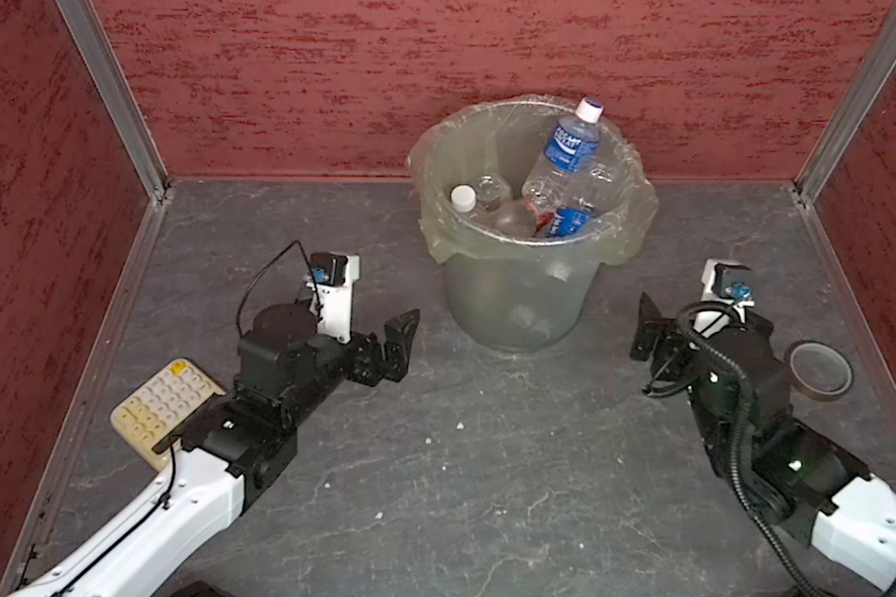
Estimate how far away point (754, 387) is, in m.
0.551
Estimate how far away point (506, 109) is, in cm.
94.2
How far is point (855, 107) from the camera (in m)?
1.117
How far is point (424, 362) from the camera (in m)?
1.010
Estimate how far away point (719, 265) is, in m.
0.670
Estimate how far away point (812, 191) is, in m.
1.257
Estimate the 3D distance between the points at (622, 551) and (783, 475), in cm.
34.4
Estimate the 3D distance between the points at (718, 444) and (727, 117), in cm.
70.6
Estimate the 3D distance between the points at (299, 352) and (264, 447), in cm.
8.6
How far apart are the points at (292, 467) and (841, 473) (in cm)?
64.8
